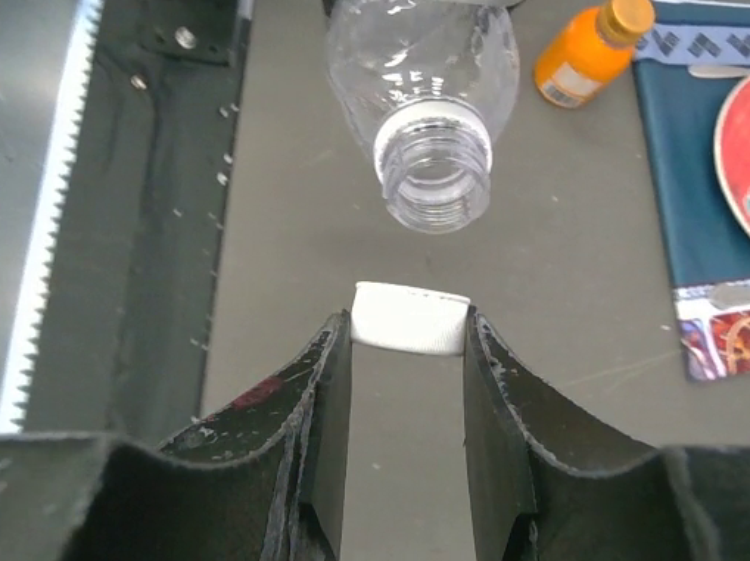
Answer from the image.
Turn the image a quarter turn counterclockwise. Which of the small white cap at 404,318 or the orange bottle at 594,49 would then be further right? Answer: the small white cap
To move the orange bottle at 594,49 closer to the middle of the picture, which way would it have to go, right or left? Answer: left
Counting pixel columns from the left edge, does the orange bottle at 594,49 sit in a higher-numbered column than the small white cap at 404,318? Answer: yes
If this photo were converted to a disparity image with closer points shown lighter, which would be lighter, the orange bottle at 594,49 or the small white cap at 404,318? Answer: the small white cap
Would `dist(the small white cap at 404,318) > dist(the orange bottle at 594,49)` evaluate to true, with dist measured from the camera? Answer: no
